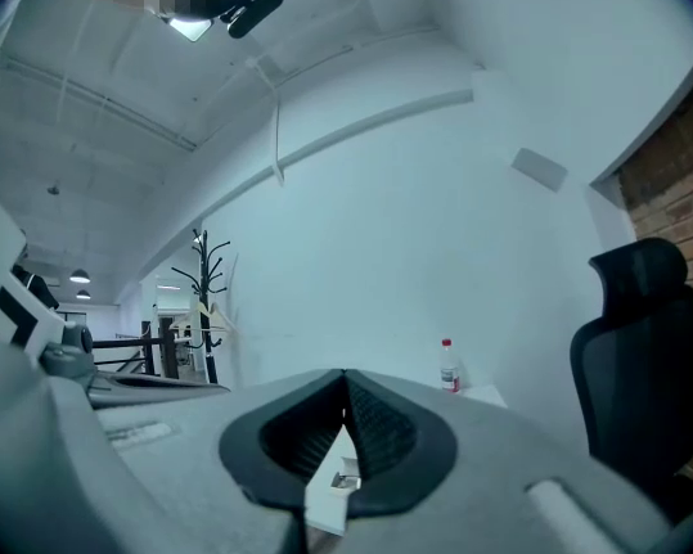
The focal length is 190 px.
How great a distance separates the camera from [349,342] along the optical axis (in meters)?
0.909

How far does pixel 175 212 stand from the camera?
80.48 inches

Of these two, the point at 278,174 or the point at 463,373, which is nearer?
the point at 463,373

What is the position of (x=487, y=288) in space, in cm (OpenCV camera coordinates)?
(56.8, 5.0, 68.4)

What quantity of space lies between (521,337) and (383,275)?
638mm

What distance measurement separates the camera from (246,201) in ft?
4.653

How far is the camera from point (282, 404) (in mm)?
69

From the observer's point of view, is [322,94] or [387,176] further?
[322,94]

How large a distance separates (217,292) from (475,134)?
2034 millimetres

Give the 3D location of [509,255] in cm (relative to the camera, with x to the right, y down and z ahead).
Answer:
(66.8, -8.4, 65.7)

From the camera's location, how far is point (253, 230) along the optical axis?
1.314 m

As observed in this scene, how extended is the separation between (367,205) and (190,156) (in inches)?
123.43

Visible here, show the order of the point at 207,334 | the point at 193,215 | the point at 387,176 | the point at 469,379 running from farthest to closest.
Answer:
the point at 193,215 > the point at 207,334 > the point at 387,176 > the point at 469,379

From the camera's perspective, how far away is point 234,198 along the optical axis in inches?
59.36

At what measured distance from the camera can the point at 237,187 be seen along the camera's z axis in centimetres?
139.6

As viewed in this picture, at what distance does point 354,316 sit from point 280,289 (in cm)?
49.3

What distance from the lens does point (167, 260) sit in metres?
2.945
